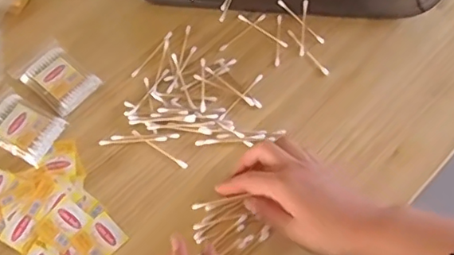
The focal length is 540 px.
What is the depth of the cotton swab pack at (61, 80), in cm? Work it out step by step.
Edge pixels: (28, 58), (83, 103)
Physical size ≈ 7.9 cm
Size in pixels = √((83 - 28)² + (103 - 58)²) = 71 px
Distance = focal length · physical size / size in pixels = 540 · 7.9 / 71 = 60.1 cm
